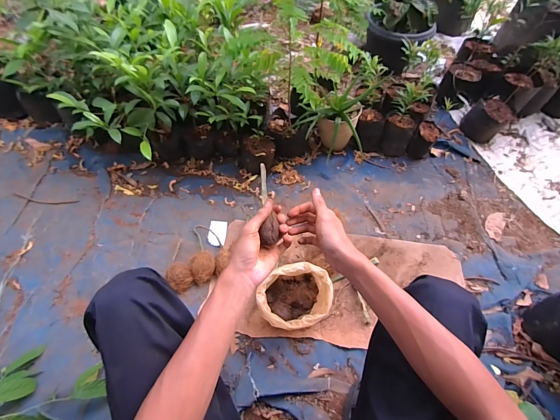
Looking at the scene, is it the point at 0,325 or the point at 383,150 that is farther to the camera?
the point at 383,150

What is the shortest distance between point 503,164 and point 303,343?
116.9 centimetres

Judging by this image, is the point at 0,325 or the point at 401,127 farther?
the point at 401,127

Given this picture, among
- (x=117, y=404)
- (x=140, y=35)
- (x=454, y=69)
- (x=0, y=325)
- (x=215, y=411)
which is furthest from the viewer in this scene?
(x=454, y=69)

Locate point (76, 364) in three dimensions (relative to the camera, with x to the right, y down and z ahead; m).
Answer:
(-0.520, 0.395, 0.757)

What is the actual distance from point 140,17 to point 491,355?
159.5 centimetres

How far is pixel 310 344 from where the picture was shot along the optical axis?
2.777ft

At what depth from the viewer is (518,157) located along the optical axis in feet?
4.36

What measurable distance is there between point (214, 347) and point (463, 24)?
7.685 feet

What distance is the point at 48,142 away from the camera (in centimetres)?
123.1

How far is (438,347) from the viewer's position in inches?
14.86

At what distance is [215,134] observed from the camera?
1.23 metres

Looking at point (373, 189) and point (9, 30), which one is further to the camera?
point (9, 30)

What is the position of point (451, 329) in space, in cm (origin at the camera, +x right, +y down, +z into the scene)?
(24.9, 17.4, 43.2)

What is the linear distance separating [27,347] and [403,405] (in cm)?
90.3

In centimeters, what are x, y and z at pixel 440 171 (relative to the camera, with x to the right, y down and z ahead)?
(67.3, -16.0, 124.5)

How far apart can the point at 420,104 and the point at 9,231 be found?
1.60 meters

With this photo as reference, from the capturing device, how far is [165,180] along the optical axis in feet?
3.87

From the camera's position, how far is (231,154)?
1.27 m

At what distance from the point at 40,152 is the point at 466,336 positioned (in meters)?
1.53

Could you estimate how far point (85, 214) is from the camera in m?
1.07

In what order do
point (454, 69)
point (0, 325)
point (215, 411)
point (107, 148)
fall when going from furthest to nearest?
point (454, 69) > point (107, 148) > point (0, 325) > point (215, 411)

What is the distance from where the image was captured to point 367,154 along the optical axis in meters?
1.27
